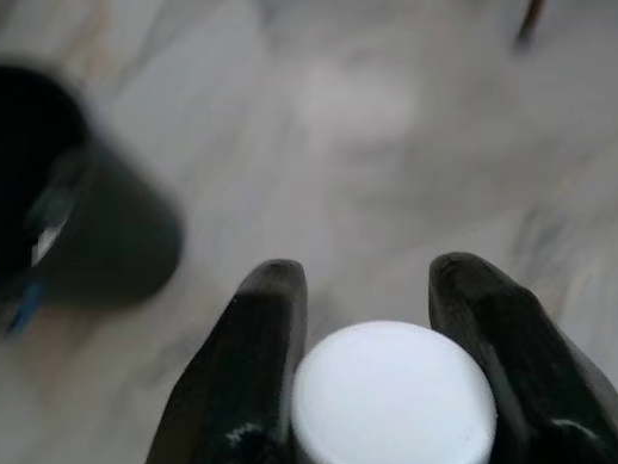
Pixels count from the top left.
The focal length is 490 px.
the surface at (x=450, y=319)-the surface at (x=173, y=230) closer to camera = the surface at (x=450, y=319)
the surface at (x=78, y=42)-the surface at (x=217, y=341) closer to camera = the surface at (x=217, y=341)
the surface at (x=88, y=342) distance from lens = 0.851 meters
depth of the surface at (x=227, y=93) = 0.874 meters
Distance (the surface at (x=227, y=93), the surface at (x=217, y=341)) = 0.861 meters
lens-to-surface at (x=184, y=41) distance = 0.923 meters
straight-line distance the surface at (x=450, y=319) to the surface at (x=78, y=42) = 1.086 meters
